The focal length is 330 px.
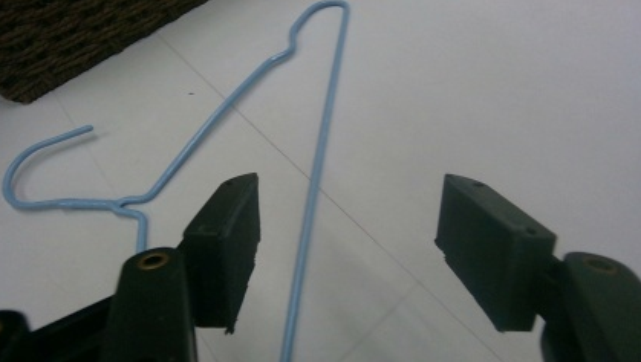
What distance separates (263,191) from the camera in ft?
0.63

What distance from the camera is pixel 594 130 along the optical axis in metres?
0.19

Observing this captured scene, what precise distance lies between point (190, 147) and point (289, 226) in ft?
0.28

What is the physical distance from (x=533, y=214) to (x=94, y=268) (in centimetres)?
23.2

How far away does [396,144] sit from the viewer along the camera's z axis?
7.81 inches

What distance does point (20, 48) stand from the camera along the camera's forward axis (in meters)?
0.23

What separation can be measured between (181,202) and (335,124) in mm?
104

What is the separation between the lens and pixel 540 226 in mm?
73

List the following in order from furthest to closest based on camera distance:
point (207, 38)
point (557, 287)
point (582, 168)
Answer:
1. point (207, 38)
2. point (582, 168)
3. point (557, 287)

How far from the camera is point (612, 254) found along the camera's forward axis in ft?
0.51

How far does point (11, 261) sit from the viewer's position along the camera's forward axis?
184 millimetres

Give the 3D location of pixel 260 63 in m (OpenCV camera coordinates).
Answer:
(-0.045, -0.088, 0.247)

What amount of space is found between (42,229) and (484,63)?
11.67 inches

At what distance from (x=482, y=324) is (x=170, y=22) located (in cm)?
31.5

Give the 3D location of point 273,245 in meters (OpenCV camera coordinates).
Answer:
(-0.025, 0.034, 0.174)

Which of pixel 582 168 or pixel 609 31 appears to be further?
pixel 609 31

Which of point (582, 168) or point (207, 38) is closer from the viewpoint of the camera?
point (582, 168)

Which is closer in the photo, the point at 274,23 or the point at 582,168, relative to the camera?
the point at 582,168

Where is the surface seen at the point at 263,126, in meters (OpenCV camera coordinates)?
(-0.037, -0.036, 0.216)

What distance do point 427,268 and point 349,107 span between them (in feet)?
0.36

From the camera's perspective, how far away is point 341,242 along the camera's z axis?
0.17 meters

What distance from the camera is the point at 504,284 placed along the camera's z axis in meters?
0.07

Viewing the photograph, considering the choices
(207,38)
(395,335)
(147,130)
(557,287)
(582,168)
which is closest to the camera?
(557,287)
